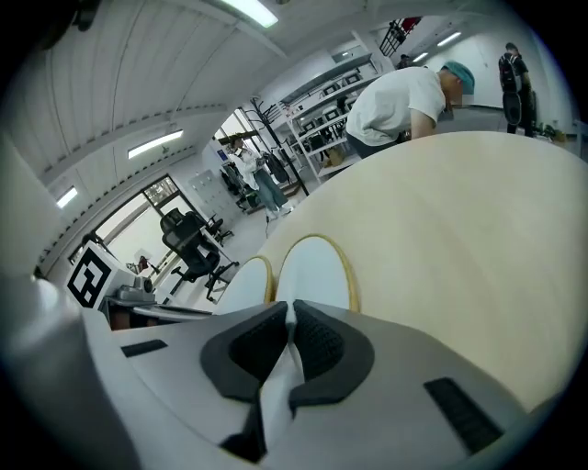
(1) the depth at pixel (x=391, y=253)?
(A) 0.08 meters (B) 0.04 meters (C) 0.02 meters (D) 0.16 meters
Solution: (D)
(2) the depth at pixel (x=187, y=248)?
(A) 2.43 meters (B) 4.03 meters (C) 1.47 meters
Solution: (C)
(3) the depth at pixel (x=354, y=162)?
(A) 2.46 meters (B) 1.36 meters
Solution: (A)
(4) the depth at pixel (x=308, y=183)?
(A) 3.48 meters (B) 1.14 meters (C) 0.65 meters (D) 1.99 meters
Solution: (A)
(5) the depth at pixel (x=354, y=217)?
(A) 0.51 meters (B) 0.25 meters
Solution: (B)
(6) the depth at pixel (x=396, y=202)?
(A) 0.35 meters (B) 0.14 meters (C) 0.55 meters (D) 0.22 meters
Solution: (D)
(7) Tell me the distance from the camera to pixel (x=299, y=135).
(A) 2.62 meters (B) 1.77 meters
Solution: (A)
